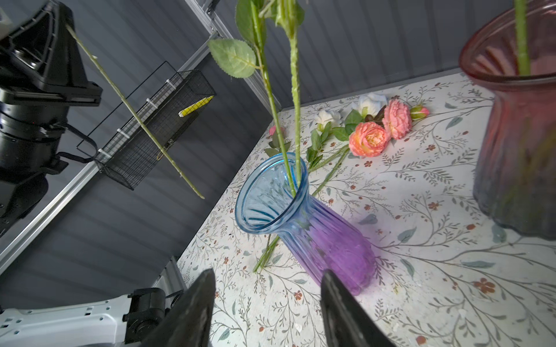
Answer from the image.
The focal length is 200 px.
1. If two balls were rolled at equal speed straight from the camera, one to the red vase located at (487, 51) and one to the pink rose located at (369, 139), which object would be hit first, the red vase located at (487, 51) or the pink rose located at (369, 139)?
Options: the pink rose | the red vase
the red vase
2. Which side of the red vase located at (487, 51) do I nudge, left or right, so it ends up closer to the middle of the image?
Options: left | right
right
